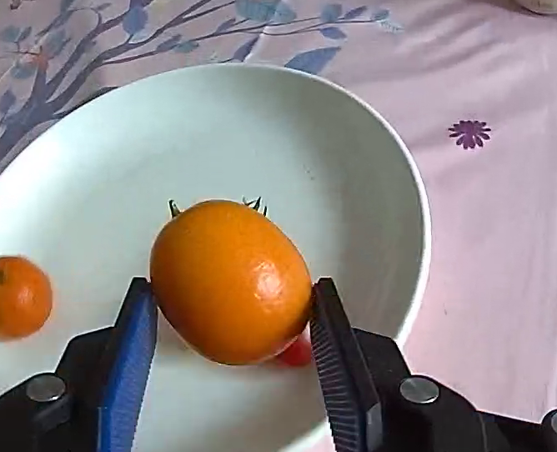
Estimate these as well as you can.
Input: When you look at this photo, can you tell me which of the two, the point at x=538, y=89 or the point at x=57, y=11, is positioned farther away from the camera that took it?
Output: the point at x=57, y=11
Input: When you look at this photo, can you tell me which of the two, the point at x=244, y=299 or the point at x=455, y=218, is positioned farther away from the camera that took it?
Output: the point at x=455, y=218
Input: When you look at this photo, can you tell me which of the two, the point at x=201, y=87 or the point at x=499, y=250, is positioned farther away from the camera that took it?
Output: the point at x=201, y=87
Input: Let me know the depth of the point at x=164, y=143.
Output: ~31.6 cm
